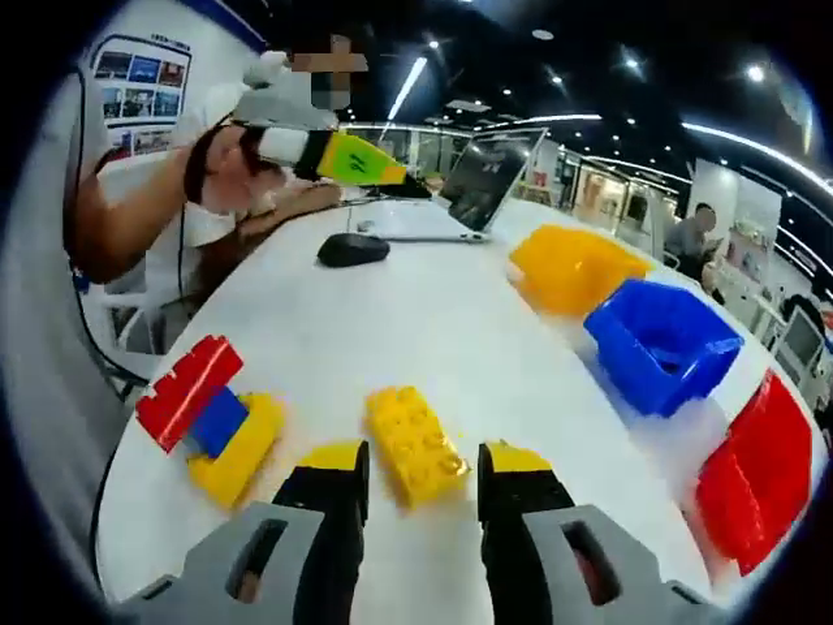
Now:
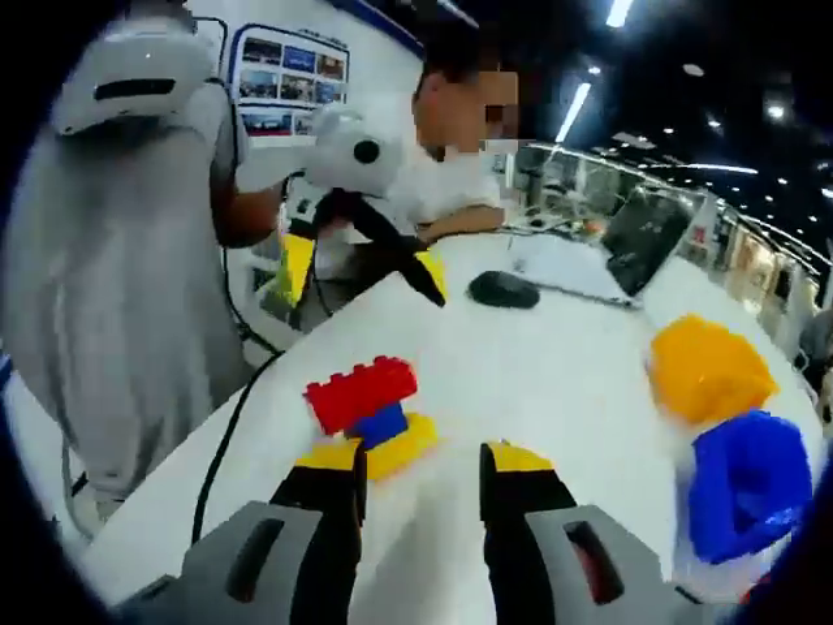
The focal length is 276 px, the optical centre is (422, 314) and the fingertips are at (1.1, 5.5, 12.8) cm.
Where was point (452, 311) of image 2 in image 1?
[305, 282]
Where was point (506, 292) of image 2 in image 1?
[354, 249]
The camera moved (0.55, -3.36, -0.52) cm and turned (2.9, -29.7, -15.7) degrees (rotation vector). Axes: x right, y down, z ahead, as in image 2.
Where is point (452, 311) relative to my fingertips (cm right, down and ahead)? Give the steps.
In image 1: (305, 282)
Lens distortion: too large to triangulate
Depth by eye ≈ 33.8 cm
Right of the camera = (x - centre x) × depth / focal length = (452 - 422) × 33.8 / 276 = 3.7 cm
Down from the camera = (y - centre y) × depth / focal length = (311 - 314) × 33.8 / 276 = -0.4 cm
From the fingertips = (right, down, depth) - fingertips = (3.7, -0.4, 33.8) - (1.1, 5.5, 12.8) = (2.6, -5.9, 21.0) cm
Would closing now pinch that exact spot? no
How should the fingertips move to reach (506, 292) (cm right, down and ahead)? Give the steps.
In image 1: (354, 249)
Lens distortion: too large to triangulate
Depth by eye ≈ 34.8 cm
Right of the camera ≈ 11.0 cm
Down from the camera ≈ -2.8 cm
From the fingertips = (right, down, depth) - fingertips = (11.0, -2.8, 34.8) - (1.1, 5.5, 12.8) = (9.9, -8.3, 22.0) cm
Would closing now pinch that exact spot? no
